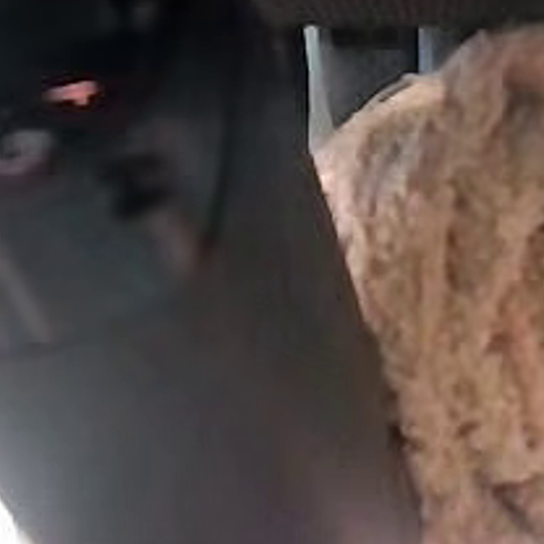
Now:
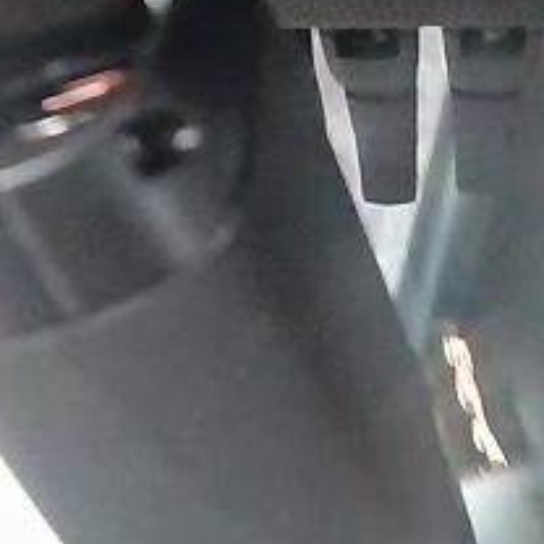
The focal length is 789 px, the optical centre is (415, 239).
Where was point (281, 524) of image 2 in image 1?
moved
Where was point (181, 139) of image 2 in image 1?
moved
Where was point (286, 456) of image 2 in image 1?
moved
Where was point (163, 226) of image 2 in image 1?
moved
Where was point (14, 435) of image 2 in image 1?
on the gripper
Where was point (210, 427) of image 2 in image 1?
moved
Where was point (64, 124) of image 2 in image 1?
moved
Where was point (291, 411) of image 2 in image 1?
moved
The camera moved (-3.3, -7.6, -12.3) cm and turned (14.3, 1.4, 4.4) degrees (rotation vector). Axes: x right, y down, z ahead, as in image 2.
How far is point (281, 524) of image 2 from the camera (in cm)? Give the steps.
Match in image 1: it moved, so can't triangulate
Depth by eye ~ 8.0 cm
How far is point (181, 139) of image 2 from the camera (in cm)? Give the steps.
Match in image 1: it moved, so can't triangulate
Depth by eye ~ 5.9 cm
